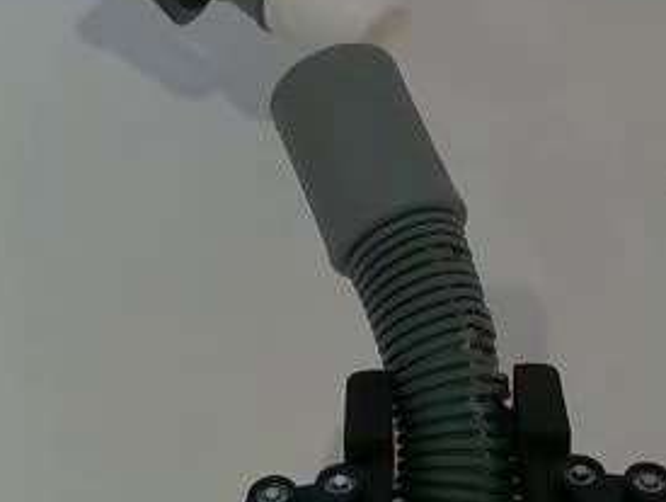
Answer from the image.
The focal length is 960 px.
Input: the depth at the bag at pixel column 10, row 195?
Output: I can't tell, because I don't see any bag.
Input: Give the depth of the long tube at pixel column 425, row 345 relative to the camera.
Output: ~6.5 inches.
